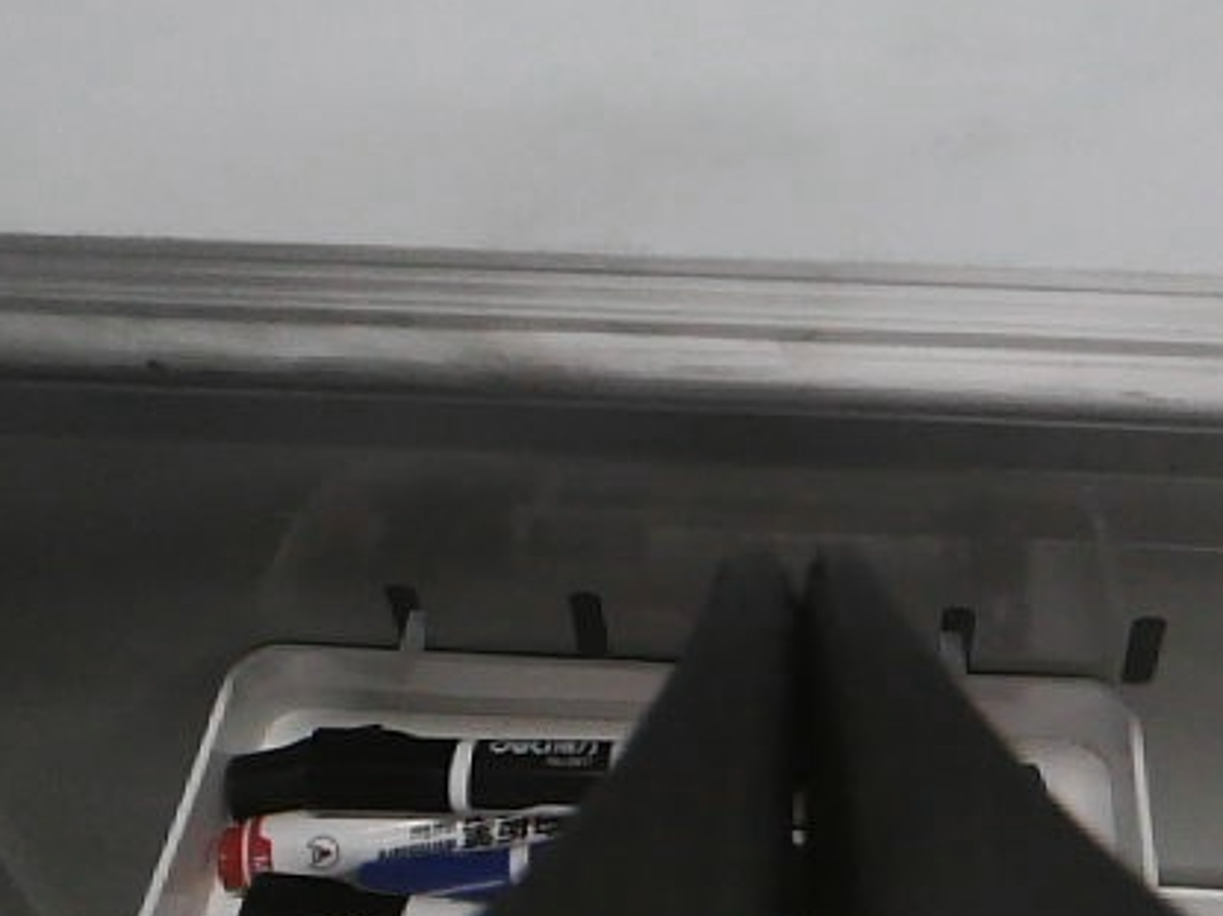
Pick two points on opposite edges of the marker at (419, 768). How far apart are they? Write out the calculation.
True span ≈ 1.5 cm
Edge pixels: (419, 736), (421, 810)
Span in pixels = √((421 - 419)² + (810 - 736)²) = 74 px
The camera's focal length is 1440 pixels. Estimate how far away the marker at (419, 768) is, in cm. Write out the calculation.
Distance from the camera = focal length · true span / span in pixels = 1440 · 1.5 / 74 = 29.2 cm
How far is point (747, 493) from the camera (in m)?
0.28
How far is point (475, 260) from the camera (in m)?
0.20
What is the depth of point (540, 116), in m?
0.21
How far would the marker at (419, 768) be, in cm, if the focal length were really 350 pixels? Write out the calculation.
Distance from the camera = focal length · true span / span in pixels = 350 · 1.5 / 74 = 7.1 cm
